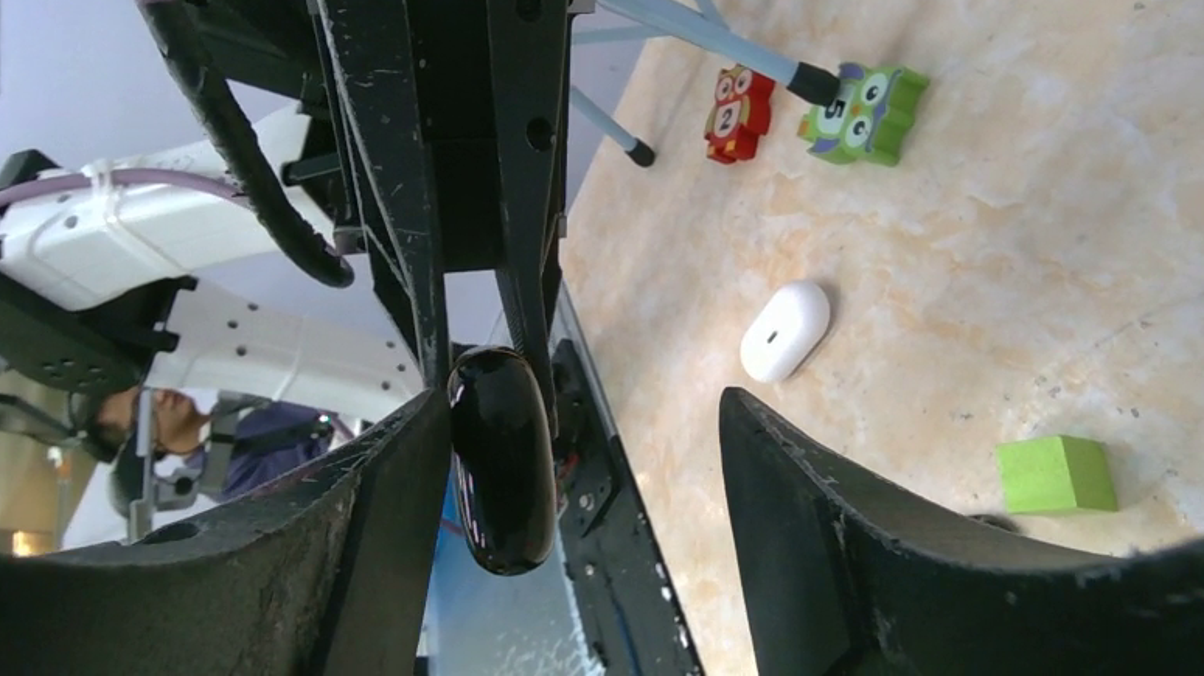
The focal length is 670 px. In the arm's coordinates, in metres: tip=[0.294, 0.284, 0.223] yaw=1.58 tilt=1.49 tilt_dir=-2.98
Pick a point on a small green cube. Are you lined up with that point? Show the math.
Small green cube: at (1050, 466)
Spot straight below the gripper: (1060, 501)
Offset right in the image: about 0.001 m
Offset up in the image: about 0.012 m
Image right, in the arm's axes = (cos(yaw), sin(yaw)) = (cos(1.58), sin(1.58)) = (-0.009, 1.000)
Image up, in the arm's axes = (-sin(yaw), cos(yaw)) = (-1.000, -0.009)
Move = offset right * image right + offset up * image up = 0.001 * (-0.009, 1.000) + 0.012 * (-1.000, -0.009) = (-0.012, 0.001) m
Goal = tip + move = (0.294, 0.284) + (-0.012, 0.001) = (0.282, 0.285) m
Length of the move = sqrt((-0.012)^2 + 0.001^2) = 0.012 m
Lined up (within 0.02 m)? 0.012 < 0.02, so yes
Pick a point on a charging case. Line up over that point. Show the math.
Charging case: at (789, 327)
Spot straight below the gripper: (1060, 501)
Offset right in the image: about -0.111 m
Offset up in the image: about 0.122 m
Image right, in the arm's axes = (cos(yaw), sin(yaw)) = (cos(1.58), sin(1.58)) = (-0.009, 1.000)
Image up, in the arm's axes = (-sin(yaw), cos(yaw)) = (-1.000, -0.009)
Move = offset right * image right + offset up * image up = -0.111 * (-0.009, 1.000) + 0.122 * (-1.000, -0.009) = (-0.121, -0.112) m
Goal = tip + move = (0.294, 0.284) + (-0.121, -0.112) = (0.173, 0.172) m
Length of the move = sqrt((-0.121)^2 + (-0.112)^2) = 0.165 m
Lined up before moving (within 0.02 m)? 0.165 >= 0.02, so no
